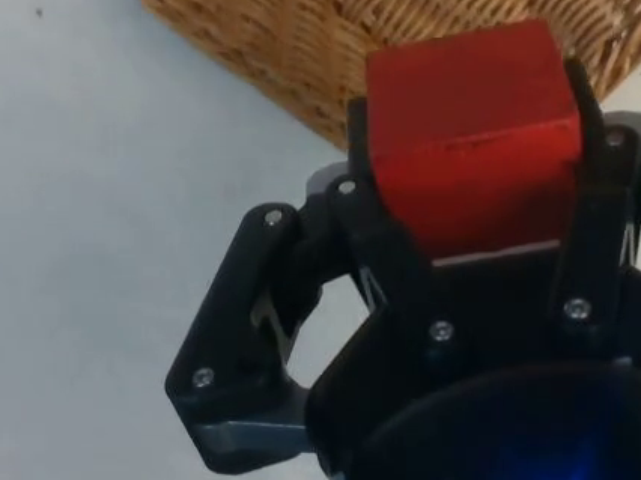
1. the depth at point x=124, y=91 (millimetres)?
I'd estimate 439 millimetres.
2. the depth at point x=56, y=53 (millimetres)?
I'd estimate 428 millimetres.
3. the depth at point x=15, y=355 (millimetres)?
I'd estimate 538 millimetres.
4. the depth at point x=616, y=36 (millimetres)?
I'd estimate 364 millimetres.
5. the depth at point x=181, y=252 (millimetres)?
I'd estimate 493 millimetres.
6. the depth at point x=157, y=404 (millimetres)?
I'd estimate 559 millimetres.
